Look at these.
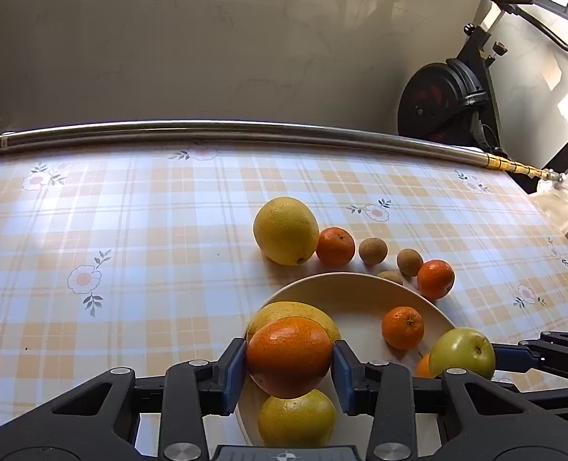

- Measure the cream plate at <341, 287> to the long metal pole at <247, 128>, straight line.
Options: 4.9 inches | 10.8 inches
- 10.8 inches
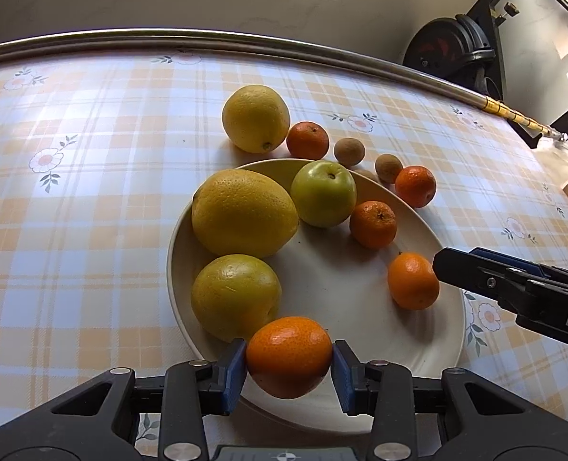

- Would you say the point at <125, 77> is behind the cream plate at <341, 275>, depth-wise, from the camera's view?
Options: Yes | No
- Yes
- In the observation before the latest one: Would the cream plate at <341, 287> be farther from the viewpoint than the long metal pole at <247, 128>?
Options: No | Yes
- No
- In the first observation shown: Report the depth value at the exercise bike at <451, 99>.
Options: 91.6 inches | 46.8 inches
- 46.8 inches
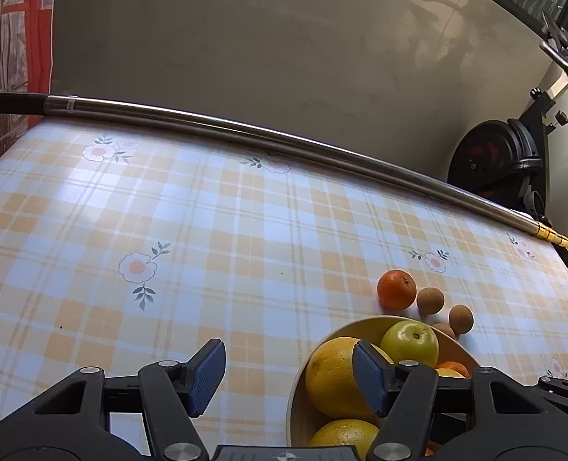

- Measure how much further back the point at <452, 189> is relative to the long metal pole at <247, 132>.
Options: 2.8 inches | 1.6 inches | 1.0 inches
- 2.8 inches
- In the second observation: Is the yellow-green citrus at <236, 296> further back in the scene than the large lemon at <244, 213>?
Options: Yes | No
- No
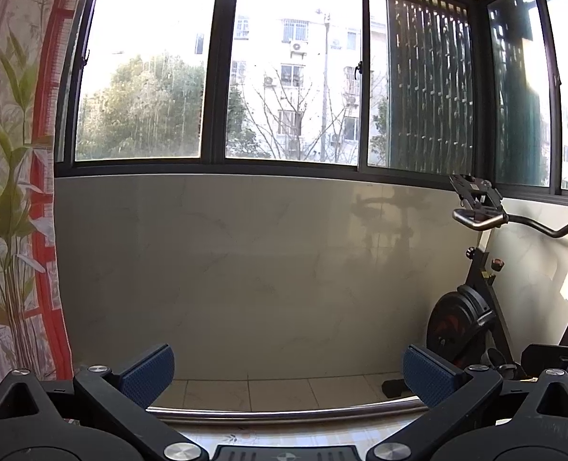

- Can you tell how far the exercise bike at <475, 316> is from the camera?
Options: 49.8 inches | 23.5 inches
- 49.8 inches
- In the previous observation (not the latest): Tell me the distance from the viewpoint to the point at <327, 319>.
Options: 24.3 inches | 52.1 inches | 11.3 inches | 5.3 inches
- 11.3 inches
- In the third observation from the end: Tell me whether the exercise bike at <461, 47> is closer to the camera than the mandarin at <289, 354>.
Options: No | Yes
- No
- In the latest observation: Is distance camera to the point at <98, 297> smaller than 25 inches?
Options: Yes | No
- No
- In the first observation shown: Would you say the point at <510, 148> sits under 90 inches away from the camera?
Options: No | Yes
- Yes
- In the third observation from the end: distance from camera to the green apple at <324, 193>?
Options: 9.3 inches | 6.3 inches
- 9.3 inches
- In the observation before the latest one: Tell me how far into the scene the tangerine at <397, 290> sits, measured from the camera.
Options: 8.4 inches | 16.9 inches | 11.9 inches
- 11.9 inches
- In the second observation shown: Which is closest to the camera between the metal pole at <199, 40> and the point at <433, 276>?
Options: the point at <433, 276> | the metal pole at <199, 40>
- the point at <433, 276>
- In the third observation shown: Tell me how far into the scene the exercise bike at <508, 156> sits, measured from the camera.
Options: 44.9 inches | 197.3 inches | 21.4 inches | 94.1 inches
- 44.9 inches
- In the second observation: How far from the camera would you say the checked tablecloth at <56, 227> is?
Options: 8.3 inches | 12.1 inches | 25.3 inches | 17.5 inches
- 8.3 inches
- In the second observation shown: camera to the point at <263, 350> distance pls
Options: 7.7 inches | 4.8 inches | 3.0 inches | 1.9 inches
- 4.8 inches
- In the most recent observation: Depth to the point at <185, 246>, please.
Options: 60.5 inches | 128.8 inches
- 60.5 inches
